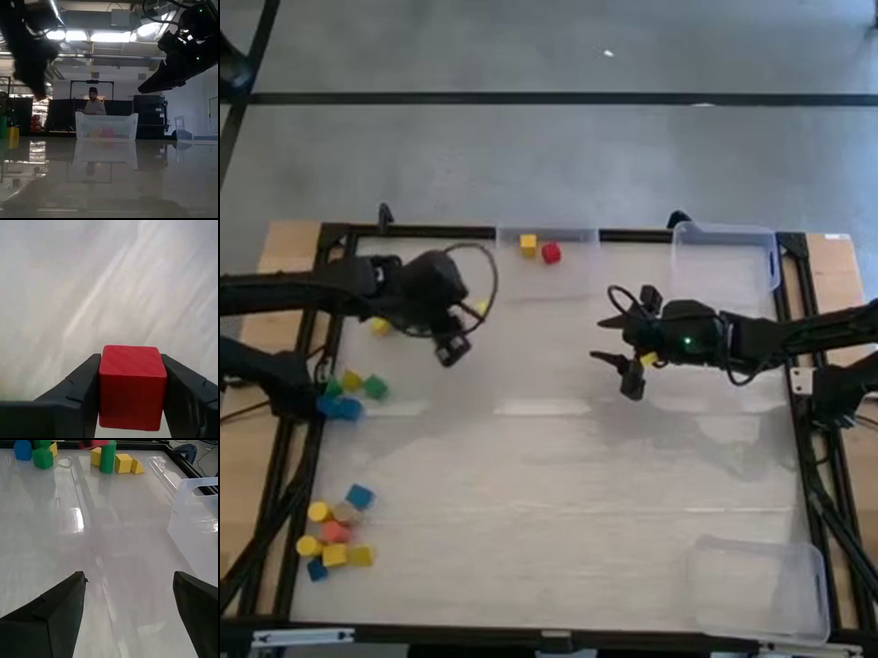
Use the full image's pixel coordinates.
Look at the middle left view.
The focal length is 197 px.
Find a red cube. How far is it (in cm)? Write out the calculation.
Location: (130, 385)
Endpoints: (100, 386), (165, 389)
Span in the image = √((165 − 100)² + (389 − 386)²) = 65 px
True span ≈ 2.7 cm
Distance = focal length × true span ÷ span in the image = 197 × 2.7 ÷ 65 = 8.2 cm
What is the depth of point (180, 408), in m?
0.07
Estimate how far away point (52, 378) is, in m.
0.20
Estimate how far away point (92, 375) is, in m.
0.08
